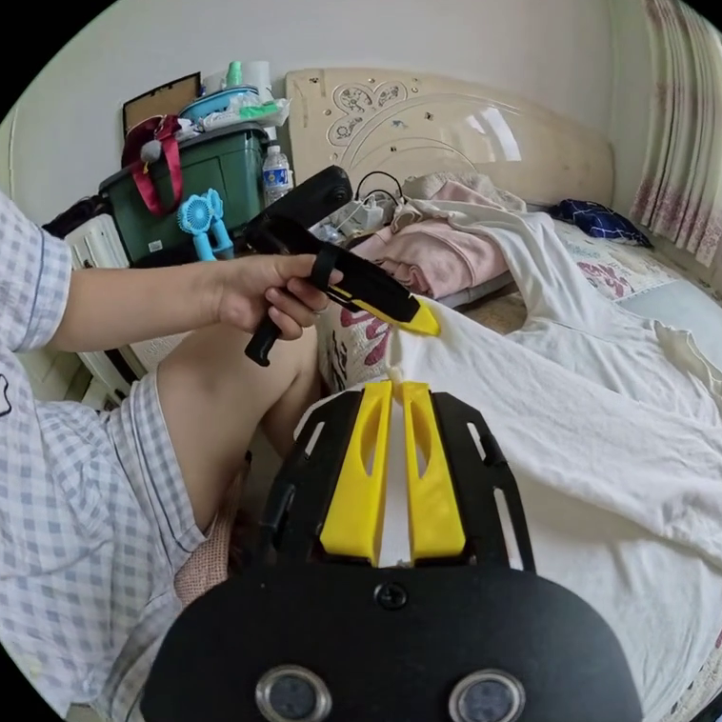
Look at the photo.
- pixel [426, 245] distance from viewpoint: 69.0 cm
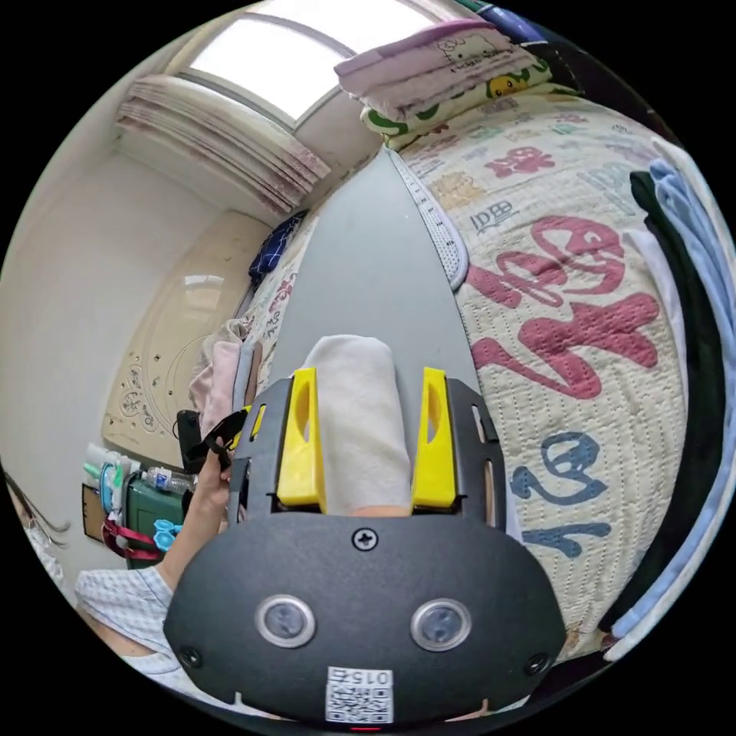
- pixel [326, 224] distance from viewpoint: 109.7 cm
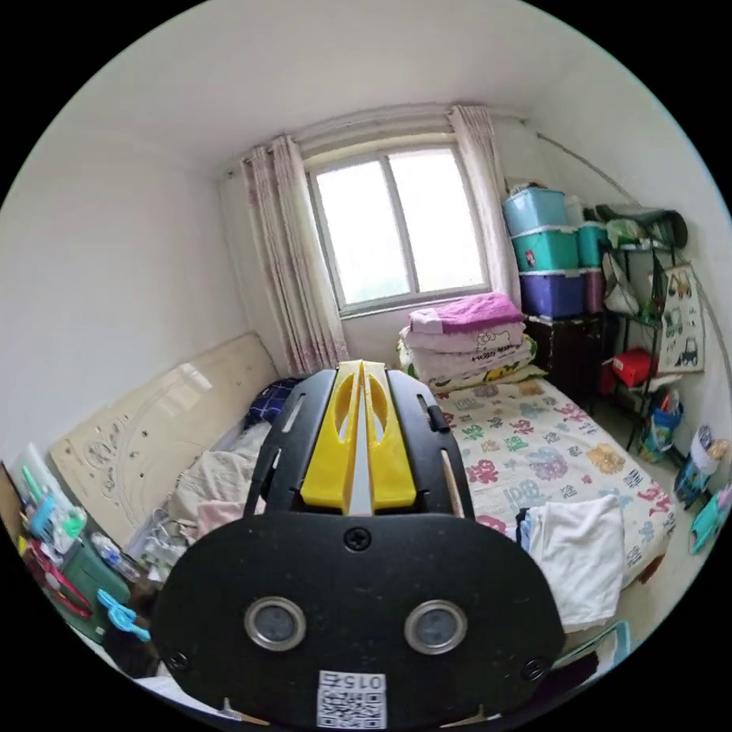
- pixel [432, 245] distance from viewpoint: 278.9 cm
